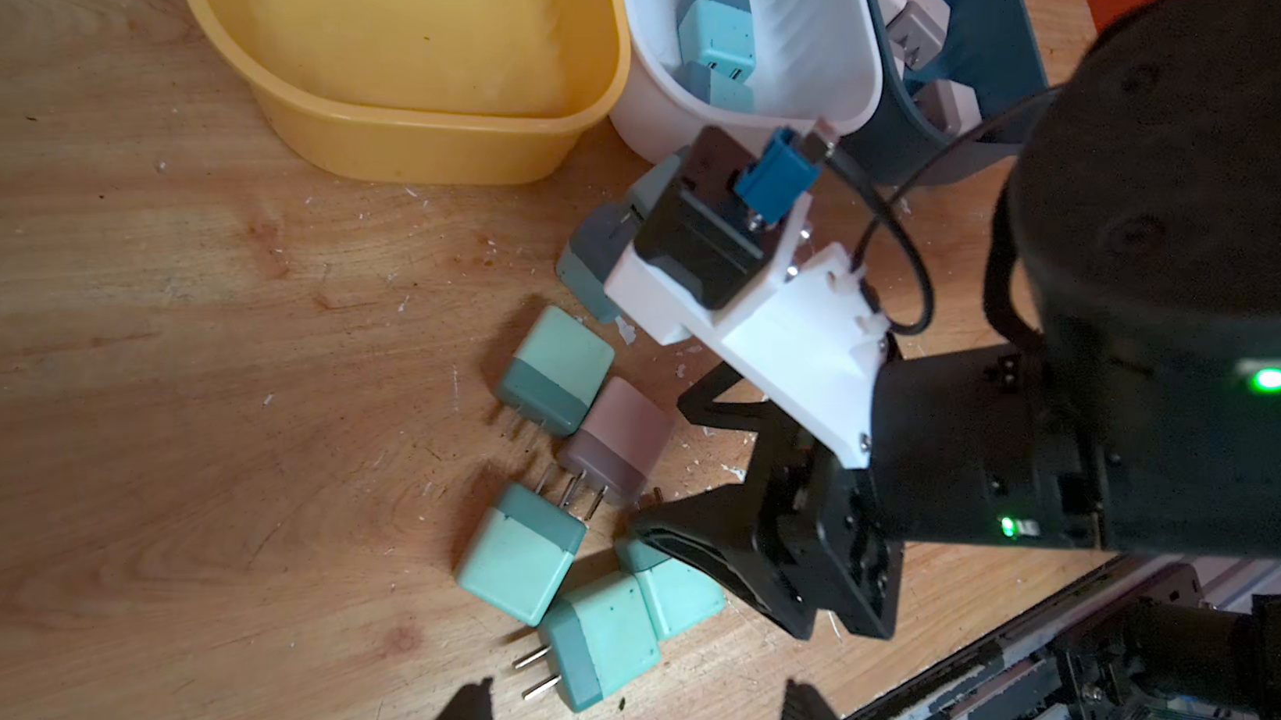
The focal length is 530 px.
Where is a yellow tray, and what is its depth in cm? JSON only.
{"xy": [422, 69], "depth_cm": 26.2}
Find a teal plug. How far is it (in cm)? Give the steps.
Location: (562, 359)
Opposite edges: (528, 419), (587, 328)
Apparent size = √((587 − 528)² + (419 − 328)²) = 108 px
Physical size ≈ 4.9 cm
Depth = focal length × physical size ÷ apparent size = 530 × 4.9 ÷ 108 = 24.0 cm
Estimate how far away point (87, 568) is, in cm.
18.7
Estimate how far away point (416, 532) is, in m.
0.23
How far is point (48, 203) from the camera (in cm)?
20.0
